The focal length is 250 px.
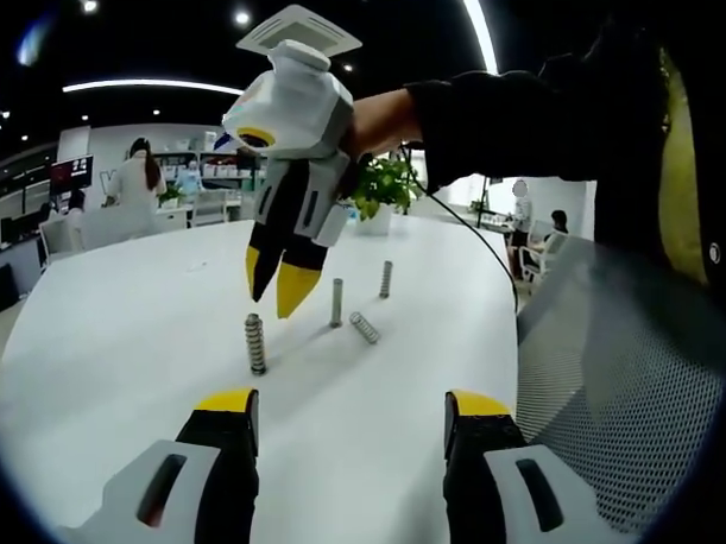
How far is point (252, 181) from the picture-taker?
3.868 metres

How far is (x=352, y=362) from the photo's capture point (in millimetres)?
238

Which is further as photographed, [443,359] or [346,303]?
[346,303]

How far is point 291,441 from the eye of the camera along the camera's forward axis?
14.1 cm

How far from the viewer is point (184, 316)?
271 mm

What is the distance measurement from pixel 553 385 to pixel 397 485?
0.196 meters

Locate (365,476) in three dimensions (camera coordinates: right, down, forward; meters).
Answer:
(0.002, 0.128, 0.120)

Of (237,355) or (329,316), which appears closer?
(237,355)

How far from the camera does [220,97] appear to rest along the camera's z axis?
357.5cm

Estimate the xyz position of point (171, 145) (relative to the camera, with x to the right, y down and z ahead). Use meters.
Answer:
(-4.029, -2.724, 3.684)

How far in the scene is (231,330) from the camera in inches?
10.31

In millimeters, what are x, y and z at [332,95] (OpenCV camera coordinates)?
(-19, -115, 134)

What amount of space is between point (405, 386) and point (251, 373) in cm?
14.1

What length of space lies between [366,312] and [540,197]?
17.094ft

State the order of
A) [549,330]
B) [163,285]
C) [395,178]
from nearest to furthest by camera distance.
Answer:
[549,330] → [163,285] → [395,178]

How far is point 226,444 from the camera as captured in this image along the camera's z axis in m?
0.053

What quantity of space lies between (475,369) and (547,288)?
0.720 ft

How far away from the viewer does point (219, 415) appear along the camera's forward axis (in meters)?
0.067

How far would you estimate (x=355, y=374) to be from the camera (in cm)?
22.1

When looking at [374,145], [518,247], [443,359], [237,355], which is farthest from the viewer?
[518,247]

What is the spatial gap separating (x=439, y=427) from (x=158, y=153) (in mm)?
5929

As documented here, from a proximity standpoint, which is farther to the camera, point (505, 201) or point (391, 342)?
point (505, 201)

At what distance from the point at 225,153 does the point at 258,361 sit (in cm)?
595.8
